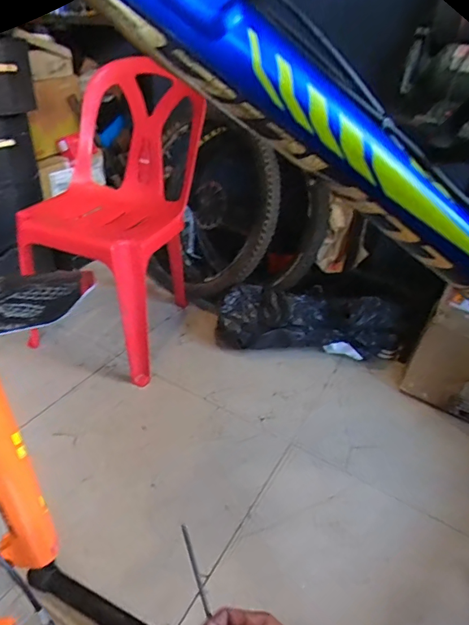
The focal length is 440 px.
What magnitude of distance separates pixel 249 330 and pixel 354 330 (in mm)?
328

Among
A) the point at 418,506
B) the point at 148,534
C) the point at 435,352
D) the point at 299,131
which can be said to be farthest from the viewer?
the point at 435,352

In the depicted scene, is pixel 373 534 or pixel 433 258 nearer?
pixel 433 258

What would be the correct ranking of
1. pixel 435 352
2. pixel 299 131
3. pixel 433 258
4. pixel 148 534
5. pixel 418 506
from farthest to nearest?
pixel 435 352 → pixel 418 506 → pixel 148 534 → pixel 433 258 → pixel 299 131

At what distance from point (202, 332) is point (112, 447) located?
554 millimetres

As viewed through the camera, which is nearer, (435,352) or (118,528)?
(118,528)

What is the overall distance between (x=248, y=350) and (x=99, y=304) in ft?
1.710

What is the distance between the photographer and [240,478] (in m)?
1.052

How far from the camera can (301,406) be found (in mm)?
1290

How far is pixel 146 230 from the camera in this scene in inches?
49.06

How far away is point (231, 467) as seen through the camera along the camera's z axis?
42.33 inches

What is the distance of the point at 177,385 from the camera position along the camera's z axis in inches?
51.24

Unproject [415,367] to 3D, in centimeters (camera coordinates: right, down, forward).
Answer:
(55.9, 17.0, 136.2)

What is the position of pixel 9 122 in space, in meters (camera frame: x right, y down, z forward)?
(-0.650, -0.547, 1.270)

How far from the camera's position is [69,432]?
114.5 cm

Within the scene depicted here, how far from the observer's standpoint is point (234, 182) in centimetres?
149.1

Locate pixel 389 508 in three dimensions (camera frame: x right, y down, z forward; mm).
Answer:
(367, 465, 1043)

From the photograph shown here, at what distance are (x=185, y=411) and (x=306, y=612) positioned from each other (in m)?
0.561

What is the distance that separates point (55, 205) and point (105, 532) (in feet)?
2.811

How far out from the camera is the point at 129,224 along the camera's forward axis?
4.154ft

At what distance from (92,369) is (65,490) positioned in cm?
40.5

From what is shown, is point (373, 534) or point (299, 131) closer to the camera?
point (299, 131)

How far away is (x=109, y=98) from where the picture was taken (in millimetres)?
1708
